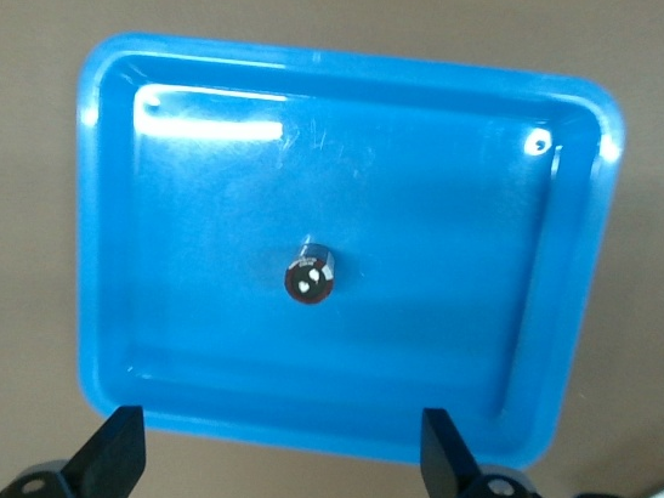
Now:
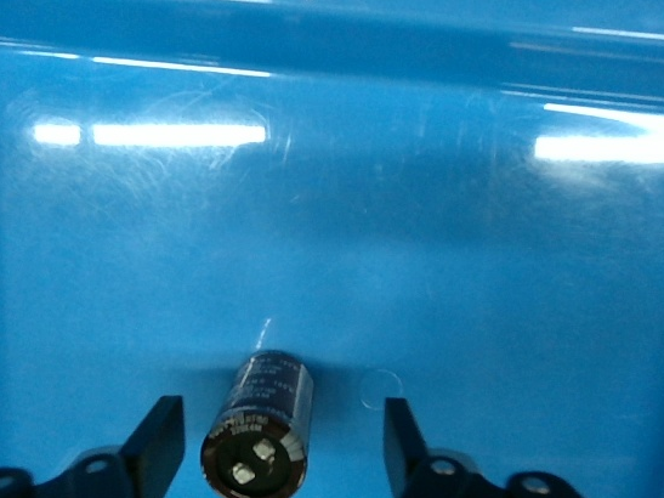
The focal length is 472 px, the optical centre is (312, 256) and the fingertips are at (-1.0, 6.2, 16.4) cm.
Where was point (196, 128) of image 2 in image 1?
[277, 125]
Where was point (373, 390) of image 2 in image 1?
[366, 266]
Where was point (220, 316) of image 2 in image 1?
[286, 226]
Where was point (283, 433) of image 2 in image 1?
[323, 265]
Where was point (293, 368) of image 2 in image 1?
[325, 249]
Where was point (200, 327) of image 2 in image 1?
[276, 231]
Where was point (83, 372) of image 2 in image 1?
[211, 255]
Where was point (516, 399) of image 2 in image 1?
[438, 260]
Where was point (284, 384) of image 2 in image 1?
[322, 252]
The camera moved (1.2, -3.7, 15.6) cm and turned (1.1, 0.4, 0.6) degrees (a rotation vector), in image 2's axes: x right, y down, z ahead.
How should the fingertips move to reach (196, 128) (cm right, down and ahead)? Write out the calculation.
In image 1: (277, 125)
Lens distortion: small
With the camera's turn undone = (277, 125) rotated by (-1.1, -0.4, -0.6) degrees = (273, 135)
Disparity in x = 273 − 196 = 77 px
Pixels from centre = 273 − 312 = -39 px
Depth = (focal length × move right − pixels from centre × move ahead) / disparity = (472 × 1.2 − (-39) × 15.6) / 77 = (566.4 − (-608.4)) / 77 = 1174.8 / 77 = 15.3 cm
Right of the camera = (x − centre x) × depth / focal length = (196 − 312) × 15.3 / 472 = -3.8 cm
Down from the camera = (y − centre y) × depth / focal length = (128 − 256) × 15.3 / 472 = -4.1 cm
From the fingertips = (right, down, depth) − fingertips = (-3.8, -4.1, 15.3) − (-1.0, 6.2, 16.4) = (-2.8, -10.3, -1.1) cm
Is that point where the fingertips would close? no
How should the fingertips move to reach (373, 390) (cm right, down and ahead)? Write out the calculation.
In image 1: (366, 266)
Lens distortion: small
With the camera's turn undone = (366, 266) rotated by (-1.1, -0.4, -0.6) degrees = (363, 275)
Disparity in y = 275 − 390 = -115 px
Pixels from centre = 275 − 256 = 19 px
Depth = (focal length × move down − pixels from centre × move ahead) / disparity = (472 × (-3.7) − 19 × 15.6) / (-115) = (-1746.4 − 296.4) / (-115) = -2042.8 / (-115) = 17.8 cm
Right of the camera = (x − centre x) × depth / focal length = (373 − 312) × 17.8 / 472 = 2.3 cm
Down from the camera = (y − centre y) × depth / focal length = (390 − 256) × 17.8 / 472 = 5.1 cm
From the fingertips = (right, down, depth) − fingertips = (2.3, 5.1, 17.8) − (-1.0, 6.2, 16.4) = (3.3, -1.1, 1.4) cm
Is that point where the fingertips would close? maybe
